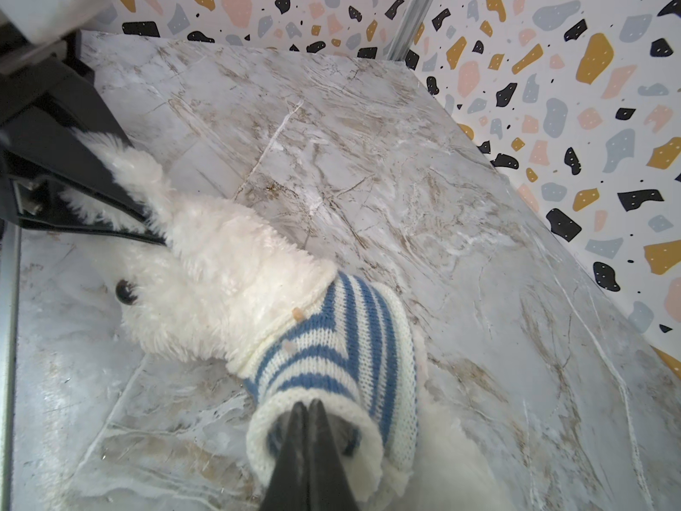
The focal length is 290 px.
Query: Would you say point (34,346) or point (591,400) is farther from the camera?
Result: point (591,400)
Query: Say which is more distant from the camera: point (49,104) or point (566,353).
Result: point (566,353)
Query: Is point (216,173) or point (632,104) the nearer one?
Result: point (216,173)
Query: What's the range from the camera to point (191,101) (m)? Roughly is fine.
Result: 0.38
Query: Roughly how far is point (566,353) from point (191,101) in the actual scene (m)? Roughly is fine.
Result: 0.59
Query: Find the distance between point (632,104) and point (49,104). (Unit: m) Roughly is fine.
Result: 0.67
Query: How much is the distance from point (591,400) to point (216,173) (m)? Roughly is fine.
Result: 0.51
